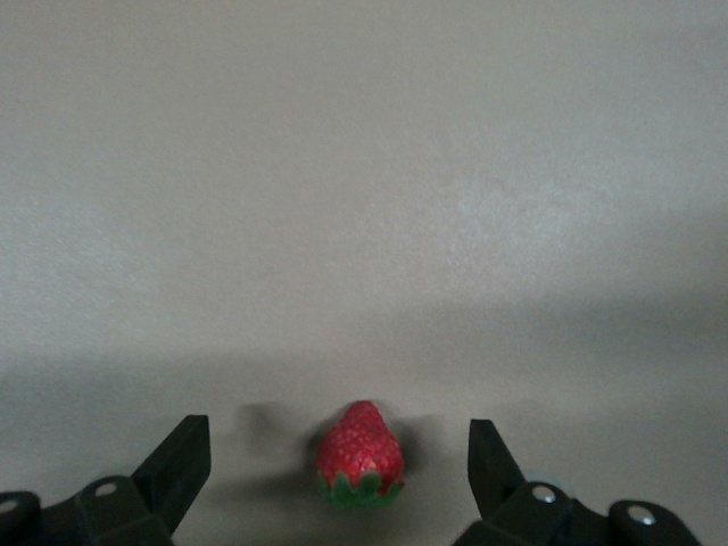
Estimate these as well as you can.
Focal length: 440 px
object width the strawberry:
2.8 centimetres
